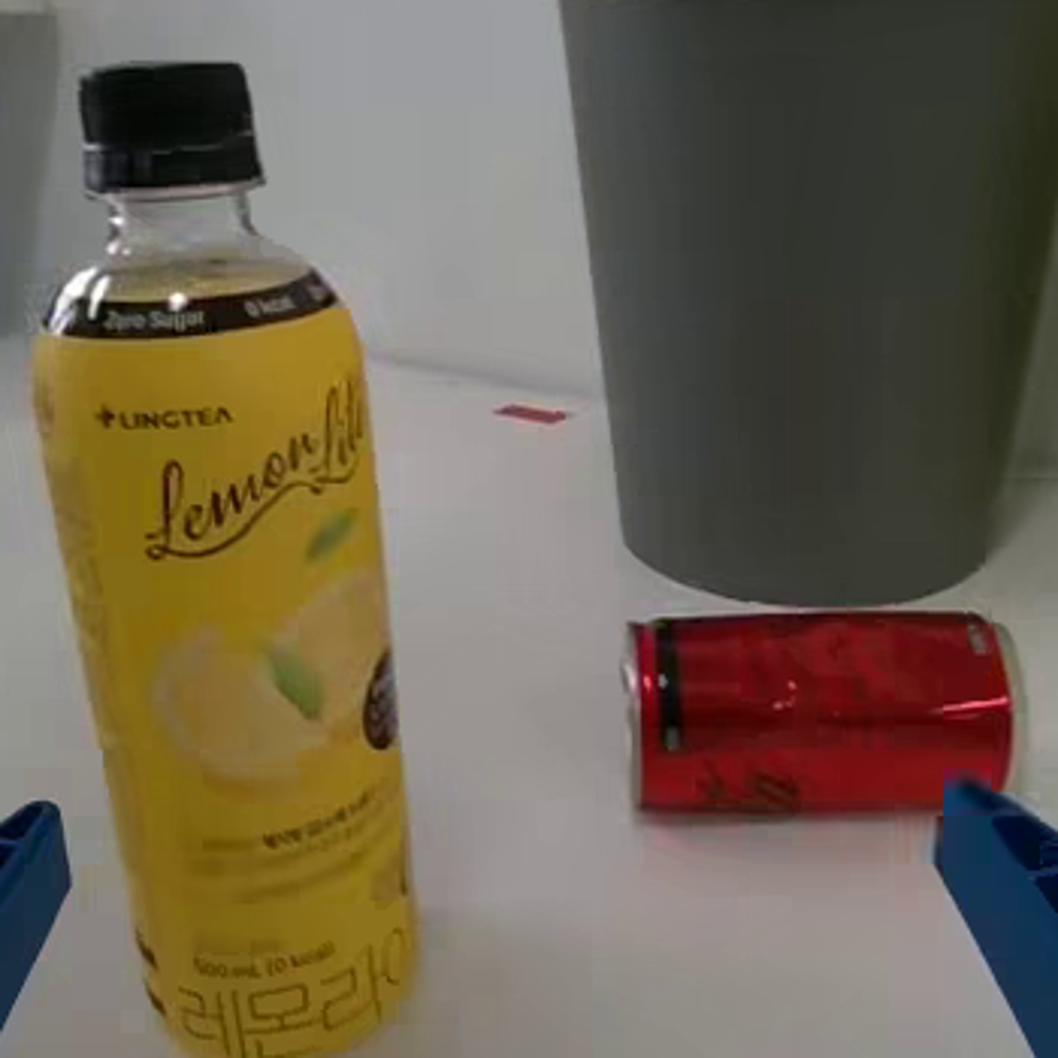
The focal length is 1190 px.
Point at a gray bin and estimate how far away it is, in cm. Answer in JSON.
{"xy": [826, 270], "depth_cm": 39.9}
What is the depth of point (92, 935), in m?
0.301
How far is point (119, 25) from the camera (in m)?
0.853
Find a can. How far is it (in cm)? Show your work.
Location: (820, 711)
Opposite edges: (633, 716), (1017, 716)
Span in pixels = 1017 − 633 = 384 px
Physical span ≈ 9.9 cm
Depth = focal length × physical span / span in pixels = 1190 × 9.9 / 384 = 30.7 cm
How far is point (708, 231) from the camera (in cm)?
40.9
